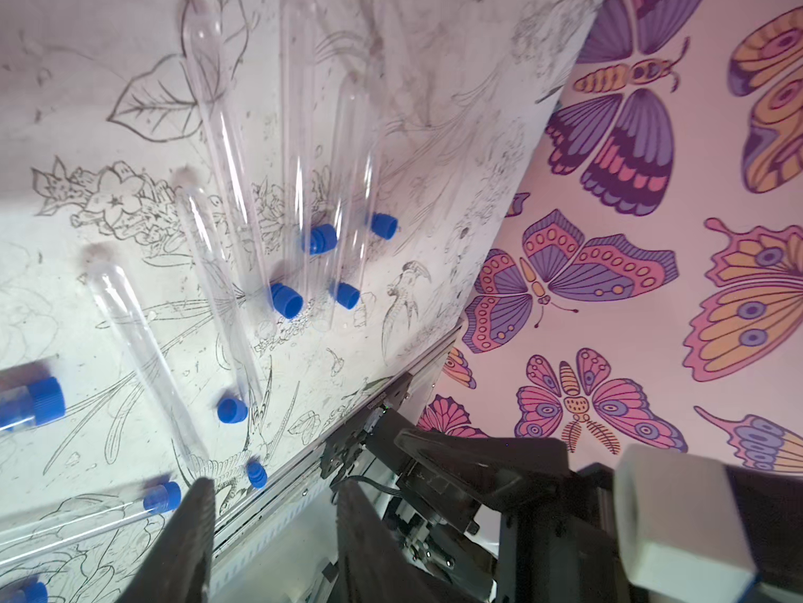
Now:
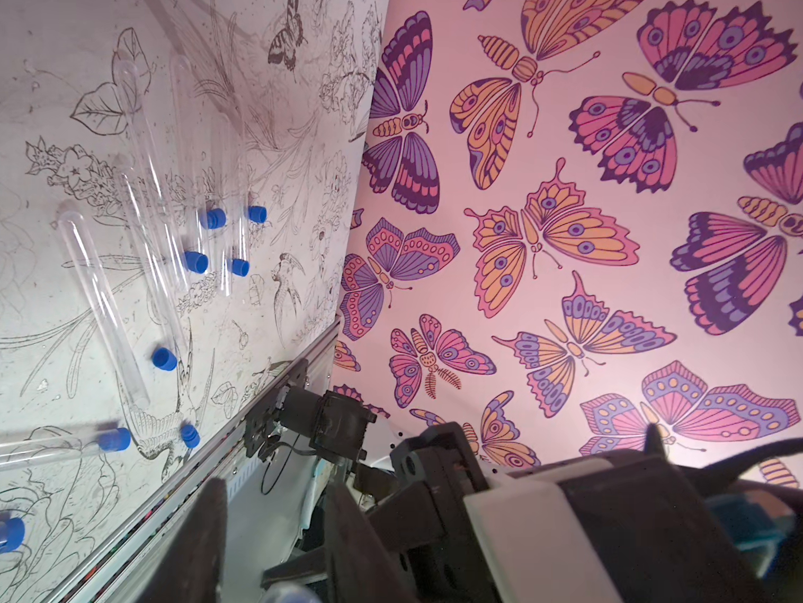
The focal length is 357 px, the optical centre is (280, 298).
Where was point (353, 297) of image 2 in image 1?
[486, 302]
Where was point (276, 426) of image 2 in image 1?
[361, 449]
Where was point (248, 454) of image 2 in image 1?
[322, 475]
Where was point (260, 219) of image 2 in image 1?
[388, 232]
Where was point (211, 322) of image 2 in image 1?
[299, 355]
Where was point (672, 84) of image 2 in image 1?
out of view
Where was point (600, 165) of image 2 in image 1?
out of view
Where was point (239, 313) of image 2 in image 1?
[337, 339]
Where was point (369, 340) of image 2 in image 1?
[496, 358]
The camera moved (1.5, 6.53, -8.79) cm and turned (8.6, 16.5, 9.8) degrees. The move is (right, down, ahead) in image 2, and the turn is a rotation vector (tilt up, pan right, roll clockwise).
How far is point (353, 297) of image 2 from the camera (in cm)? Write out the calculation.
Same point in image 1: (486, 302)
Lens distortion: small
With the camera's turn undone = (486, 302) rotated by (-8.6, -16.5, -9.8) degrees = (369, 329)
Disparity in y = 329 - 297 = 32 px
Pixels from centre = 329 - 298 = 31 px
Depth = (focal length × move down - pixels from centre × move ahead) / disparity = (357 × 6.53 - 31 × (-8.79)) / 32 = (2331.21 - (-272.49)) / 32 = 2603.7 / 32 = 81.4 cm
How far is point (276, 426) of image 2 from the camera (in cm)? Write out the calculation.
Same point in image 1: (361, 449)
Lens distortion: small, but non-square pixels can throw off triangulation
Estimated depth ≈ 56.2 cm
